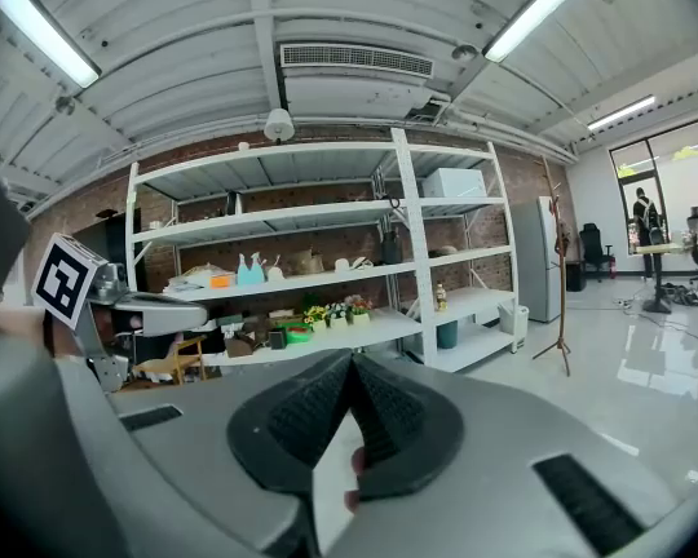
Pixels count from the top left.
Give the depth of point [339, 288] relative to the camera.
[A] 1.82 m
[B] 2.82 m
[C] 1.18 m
A

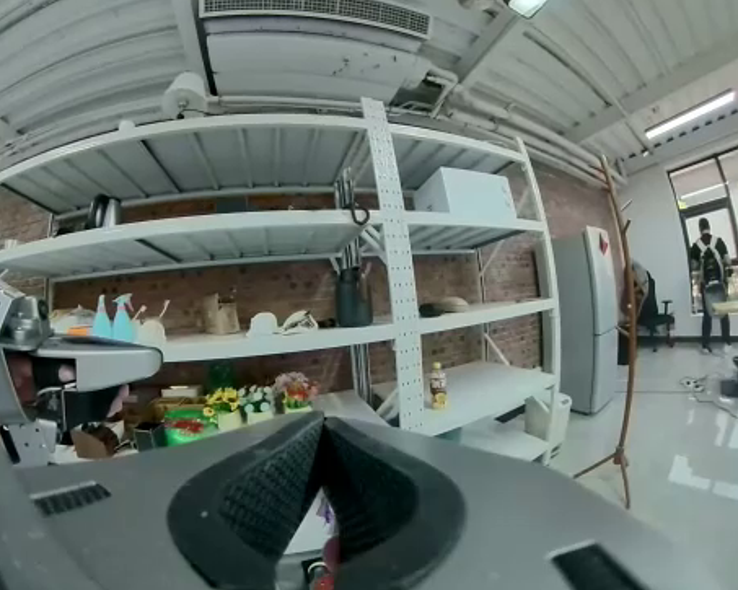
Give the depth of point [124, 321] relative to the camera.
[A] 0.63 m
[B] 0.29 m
A

